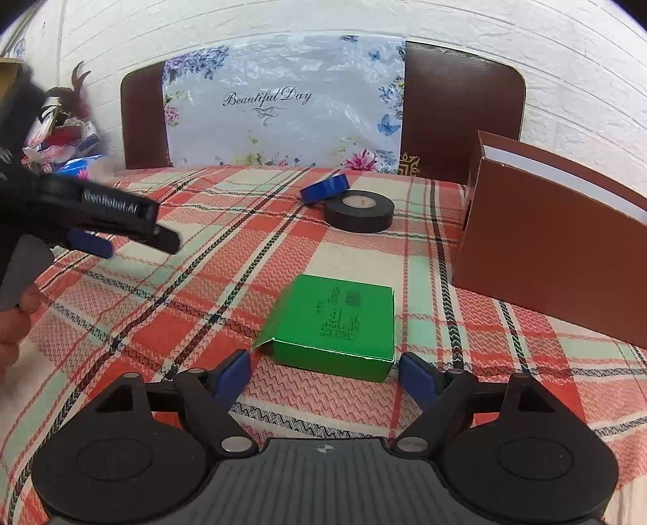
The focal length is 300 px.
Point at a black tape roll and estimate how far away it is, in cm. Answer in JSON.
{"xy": [356, 210], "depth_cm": 29.8}
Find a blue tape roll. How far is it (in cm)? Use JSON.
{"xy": [333, 186], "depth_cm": 31.4}
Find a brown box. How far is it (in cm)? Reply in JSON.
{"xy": [553, 241], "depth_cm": 16.6}
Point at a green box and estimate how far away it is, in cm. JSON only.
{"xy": [324, 325], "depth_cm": 14.0}
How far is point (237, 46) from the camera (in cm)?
40.1
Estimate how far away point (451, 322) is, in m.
0.19
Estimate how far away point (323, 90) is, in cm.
42.6
